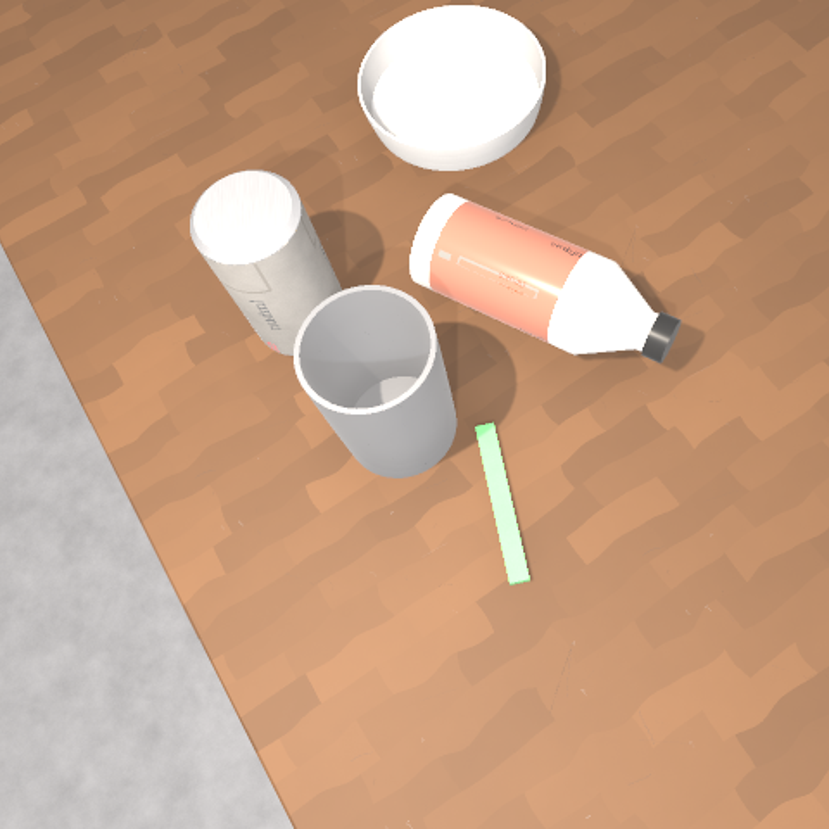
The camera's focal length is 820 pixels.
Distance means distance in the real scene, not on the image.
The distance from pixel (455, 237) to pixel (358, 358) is 10 centimeters.
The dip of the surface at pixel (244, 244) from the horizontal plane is 1°.
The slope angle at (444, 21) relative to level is 81°.
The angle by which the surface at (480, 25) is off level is 80°.
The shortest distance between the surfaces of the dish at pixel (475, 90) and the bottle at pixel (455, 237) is 5 centimeters.
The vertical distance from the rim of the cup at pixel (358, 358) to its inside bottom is 11 centimeters.
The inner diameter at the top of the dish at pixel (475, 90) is 14 centimeters.
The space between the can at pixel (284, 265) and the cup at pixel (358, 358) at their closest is 4 centimeters.
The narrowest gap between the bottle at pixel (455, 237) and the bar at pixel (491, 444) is 6 centimeters.
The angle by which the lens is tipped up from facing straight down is 25°.
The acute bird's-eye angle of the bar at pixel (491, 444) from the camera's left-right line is 80°.
